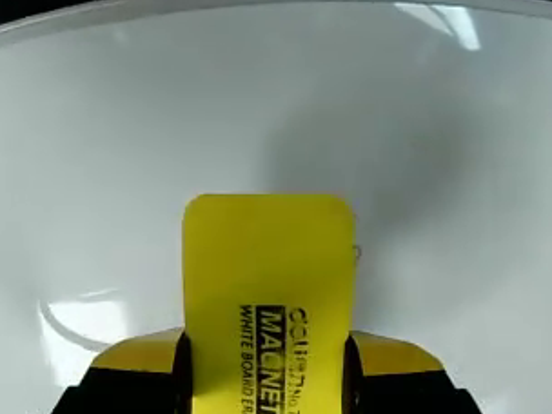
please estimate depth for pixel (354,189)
It's 19.5 centimeters away.
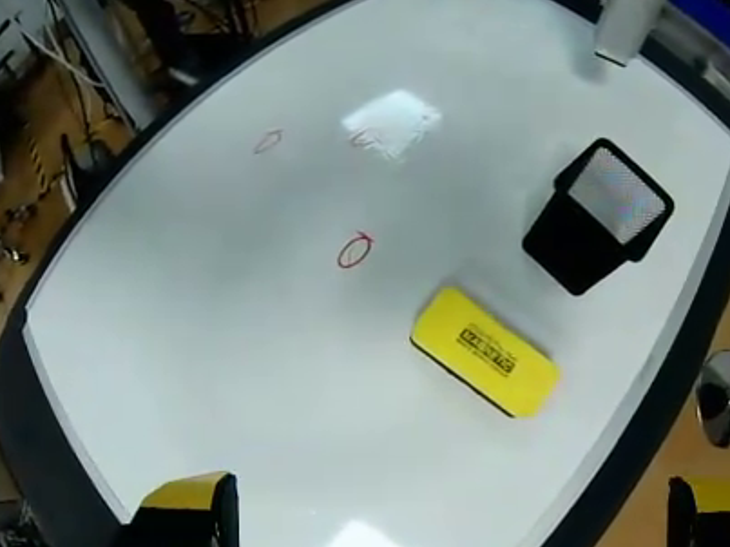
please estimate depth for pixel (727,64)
It's 96.5 centimeters away.
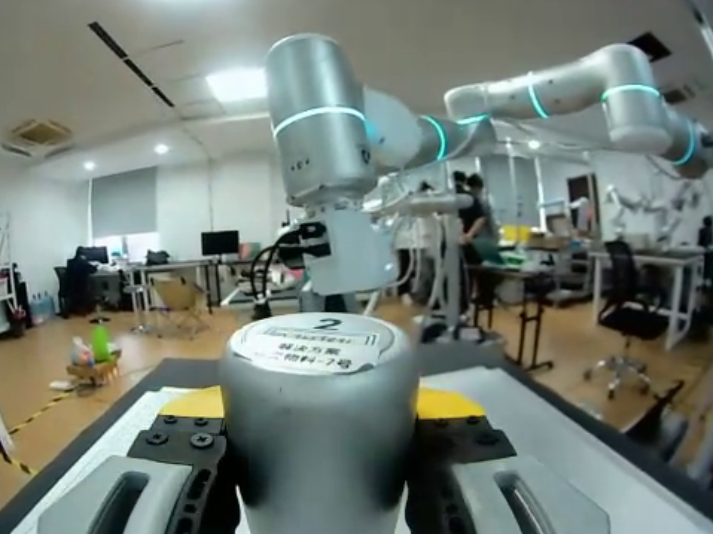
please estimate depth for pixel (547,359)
It's 207.6 centimeters away.
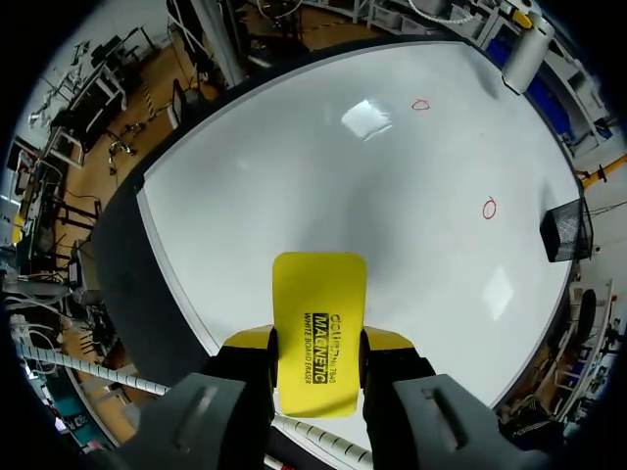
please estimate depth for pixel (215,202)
It's 19.4 centimeters away.
